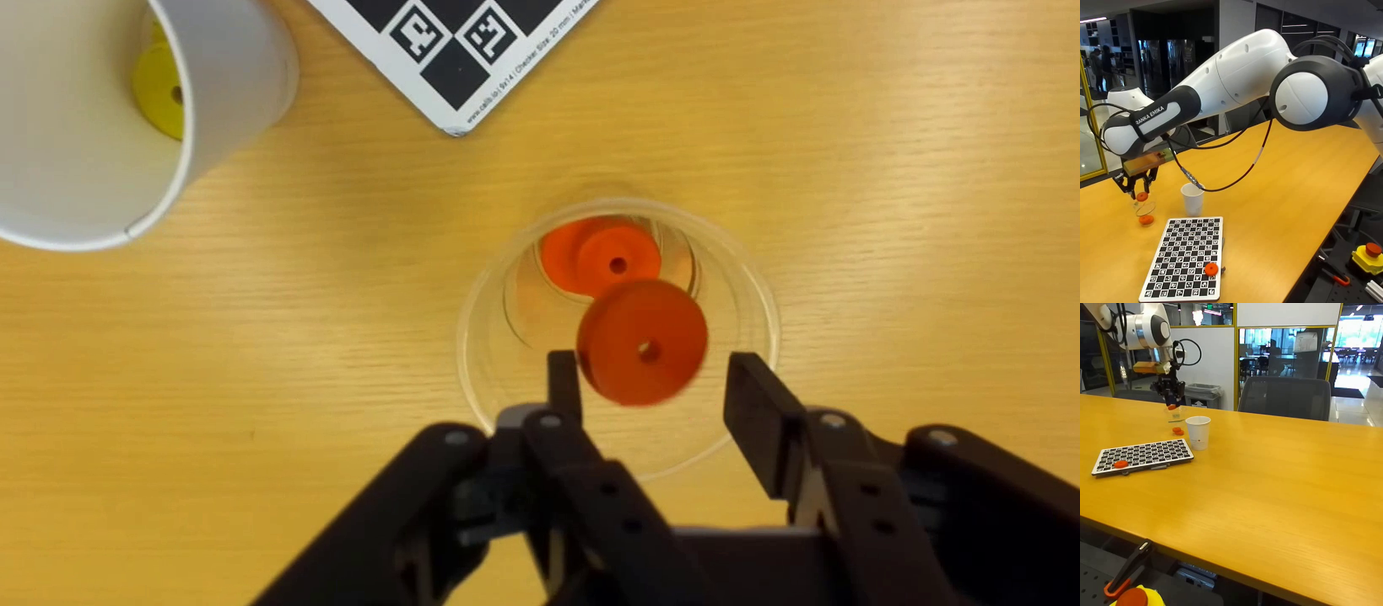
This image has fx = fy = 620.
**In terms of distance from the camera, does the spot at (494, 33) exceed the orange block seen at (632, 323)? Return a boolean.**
True

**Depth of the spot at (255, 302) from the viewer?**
29.9 cm

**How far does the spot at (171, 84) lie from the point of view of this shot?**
23.3 cm

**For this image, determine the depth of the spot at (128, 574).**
38.1 cm

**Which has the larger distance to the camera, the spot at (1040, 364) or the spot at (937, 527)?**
The spot at (1040, 364)

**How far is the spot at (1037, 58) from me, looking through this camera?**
24.5 cm

